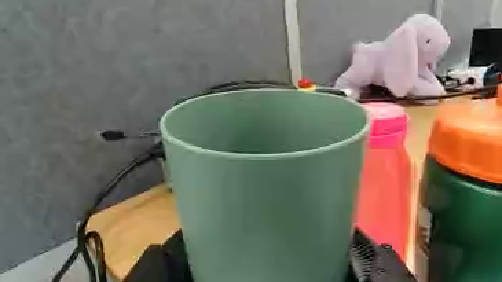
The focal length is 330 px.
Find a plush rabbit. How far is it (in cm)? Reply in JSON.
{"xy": [398, 58], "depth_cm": 75.6}
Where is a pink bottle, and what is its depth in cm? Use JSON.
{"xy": [384, 176], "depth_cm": 27.2}
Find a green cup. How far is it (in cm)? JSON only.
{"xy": [266, 226], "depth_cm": 10.5}
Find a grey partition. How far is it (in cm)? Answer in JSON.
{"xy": [40, 33], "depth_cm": 43.3}
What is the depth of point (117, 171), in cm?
54.7
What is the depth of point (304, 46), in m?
0.796
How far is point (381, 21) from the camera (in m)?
1.011
